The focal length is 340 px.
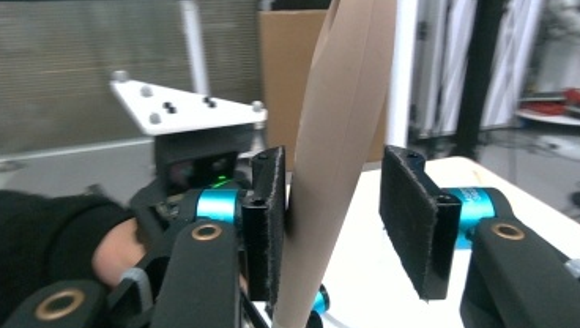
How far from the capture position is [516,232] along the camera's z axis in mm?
67

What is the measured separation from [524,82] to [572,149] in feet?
1.933

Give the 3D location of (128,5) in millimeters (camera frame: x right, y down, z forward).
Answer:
(-1021, -1004, 2178)

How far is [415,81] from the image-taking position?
2114 mm

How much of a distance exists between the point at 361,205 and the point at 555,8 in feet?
8.661

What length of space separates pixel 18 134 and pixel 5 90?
30.4 centimetres

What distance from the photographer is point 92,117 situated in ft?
7.992

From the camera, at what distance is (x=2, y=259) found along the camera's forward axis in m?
0.257

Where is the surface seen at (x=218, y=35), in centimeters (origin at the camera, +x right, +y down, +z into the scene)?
(-48.9, -88.0, 235.1)

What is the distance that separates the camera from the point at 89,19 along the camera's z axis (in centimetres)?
216.5

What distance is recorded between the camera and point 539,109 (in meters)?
2.434

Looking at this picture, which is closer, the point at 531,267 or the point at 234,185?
the point at 531,267

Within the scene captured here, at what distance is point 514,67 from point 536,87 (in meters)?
0.728

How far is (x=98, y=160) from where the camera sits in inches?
97.26

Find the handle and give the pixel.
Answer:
(336, 155)

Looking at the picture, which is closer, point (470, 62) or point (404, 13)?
point (404, 13)

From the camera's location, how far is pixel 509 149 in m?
2.247

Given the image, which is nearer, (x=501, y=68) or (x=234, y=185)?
(x=234, y=185)
